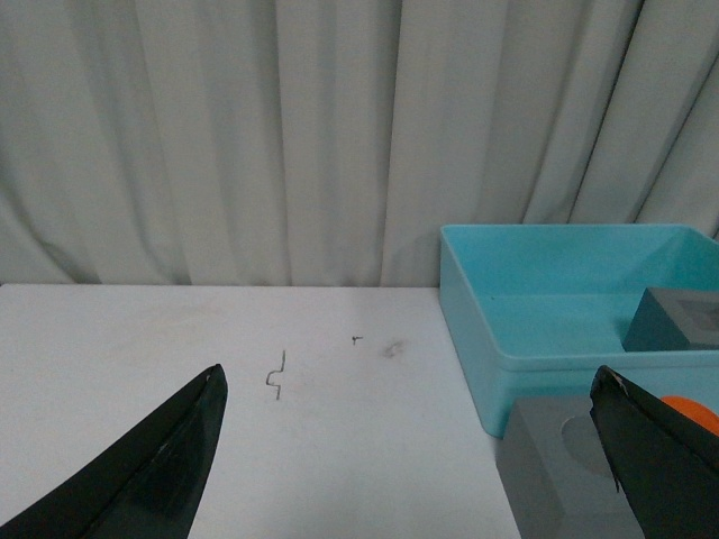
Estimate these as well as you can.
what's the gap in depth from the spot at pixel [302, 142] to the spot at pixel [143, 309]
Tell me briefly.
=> It's 78 mm farther away.
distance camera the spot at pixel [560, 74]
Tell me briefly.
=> 456 mm from the camera.
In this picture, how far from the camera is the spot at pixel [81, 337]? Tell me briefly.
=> 505 mm, roughly.
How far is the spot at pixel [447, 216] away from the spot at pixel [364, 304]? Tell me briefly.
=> About 149 mm apart.
